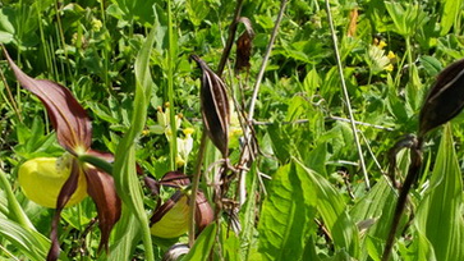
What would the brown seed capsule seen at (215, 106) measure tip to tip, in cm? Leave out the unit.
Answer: 3.4
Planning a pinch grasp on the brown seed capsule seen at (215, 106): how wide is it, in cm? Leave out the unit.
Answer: 1.1
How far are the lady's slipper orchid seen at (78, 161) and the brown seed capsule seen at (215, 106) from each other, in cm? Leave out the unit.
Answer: 7.1
